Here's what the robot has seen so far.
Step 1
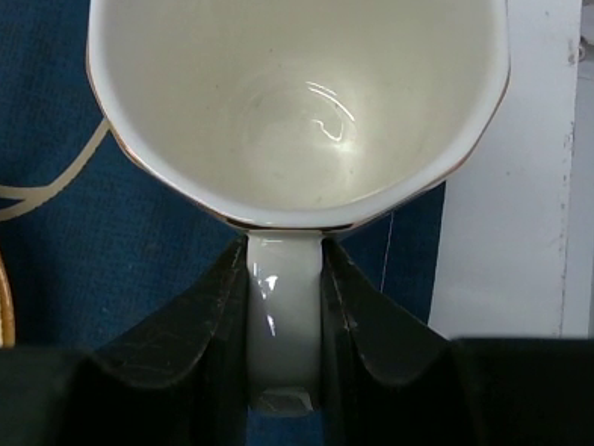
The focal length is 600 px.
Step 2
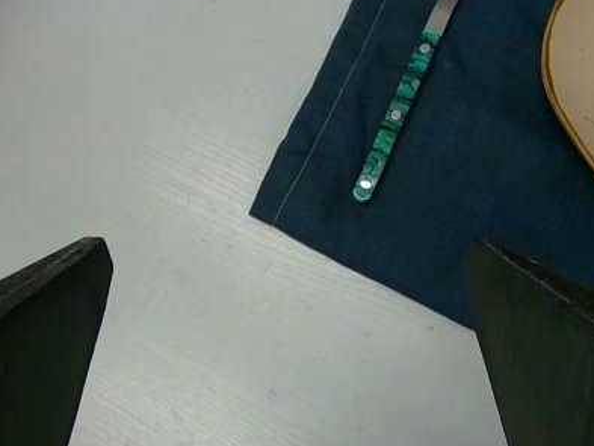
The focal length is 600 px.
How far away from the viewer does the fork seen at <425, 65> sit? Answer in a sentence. The distance from the camera to the fork seen at <425, 65> is 14.1 in.
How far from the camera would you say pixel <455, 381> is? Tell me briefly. The camera sees pixel <455, 381> at a depth of 13.2 in.
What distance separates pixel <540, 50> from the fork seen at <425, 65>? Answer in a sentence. Measured in 3D, the distance from pixel <540, 50> to the fork seen at <425, 65> is 2.8 in.
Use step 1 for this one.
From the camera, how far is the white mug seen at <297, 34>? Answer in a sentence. From where the picture was taken, the white mug seen at <297, 34> is about 6.0 in away.
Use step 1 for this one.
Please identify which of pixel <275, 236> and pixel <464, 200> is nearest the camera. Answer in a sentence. Weighing pixel <275, 236> against pixel <464, 200> for camera distance, the nearer is pixel <275, 236>.
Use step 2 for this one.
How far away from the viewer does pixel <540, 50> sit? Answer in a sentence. Relative to the camera, pixel <540, 50> sits at a depth of 14.0 in.
